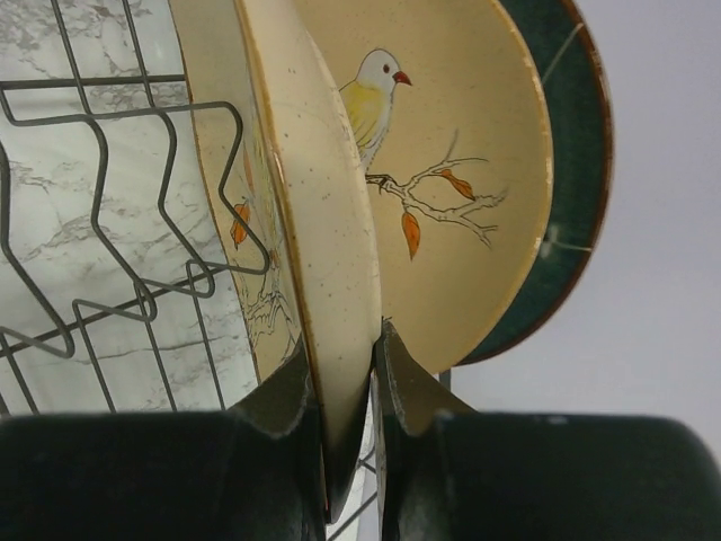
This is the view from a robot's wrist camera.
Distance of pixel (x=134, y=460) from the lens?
3.2 cm
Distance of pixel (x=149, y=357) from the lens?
27.0 cm
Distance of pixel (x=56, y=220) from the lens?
22.1 cm
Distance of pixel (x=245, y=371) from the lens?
32.6 cm
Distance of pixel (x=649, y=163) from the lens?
28.9 cm
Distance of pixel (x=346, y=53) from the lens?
17.1 cm
